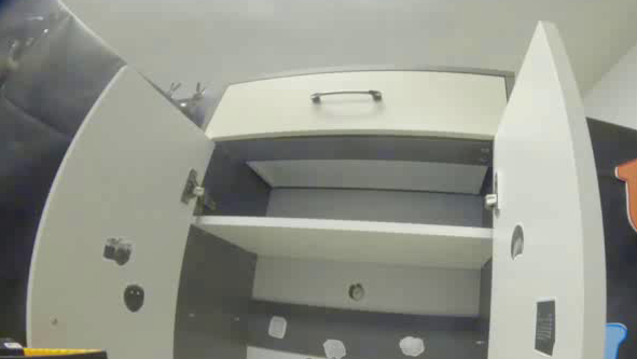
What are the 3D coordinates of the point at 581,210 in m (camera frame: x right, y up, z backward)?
(0.143, -0.013, -0.151)

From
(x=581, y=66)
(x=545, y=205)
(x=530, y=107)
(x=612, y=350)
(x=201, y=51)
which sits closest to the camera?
(x=545, y=205)

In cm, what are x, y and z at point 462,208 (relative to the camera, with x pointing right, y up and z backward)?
(30.2, -6.4, -68.0)

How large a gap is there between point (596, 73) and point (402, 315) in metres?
2.215

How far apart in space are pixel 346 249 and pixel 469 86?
372 mm

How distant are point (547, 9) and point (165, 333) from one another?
213.0 centimetres

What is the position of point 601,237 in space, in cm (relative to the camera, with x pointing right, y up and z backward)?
(15.3, -2.9, -14.0)

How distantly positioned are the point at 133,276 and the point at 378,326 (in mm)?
484

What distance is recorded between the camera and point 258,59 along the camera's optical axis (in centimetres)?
221.5

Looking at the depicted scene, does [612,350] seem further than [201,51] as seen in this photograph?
No

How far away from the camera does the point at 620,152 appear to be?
2.373 feet

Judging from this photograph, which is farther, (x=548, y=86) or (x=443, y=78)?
(x=443, y=78)

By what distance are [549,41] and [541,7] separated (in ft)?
5.752

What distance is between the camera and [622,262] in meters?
0.582

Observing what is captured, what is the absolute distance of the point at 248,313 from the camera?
703 millimetres

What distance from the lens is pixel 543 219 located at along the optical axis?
211 millimetres

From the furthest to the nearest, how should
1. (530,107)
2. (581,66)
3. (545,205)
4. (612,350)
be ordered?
1. (581,66)
2. (612,350)
3. (530,107)
4. (545,205)

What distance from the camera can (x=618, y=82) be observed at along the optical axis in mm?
1441

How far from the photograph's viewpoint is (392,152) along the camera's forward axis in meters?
0.564

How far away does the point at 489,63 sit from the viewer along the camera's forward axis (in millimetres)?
1874

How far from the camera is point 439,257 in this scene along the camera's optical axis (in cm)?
52.2

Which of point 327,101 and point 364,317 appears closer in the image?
point 327,101

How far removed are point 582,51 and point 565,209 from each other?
215.7 cm
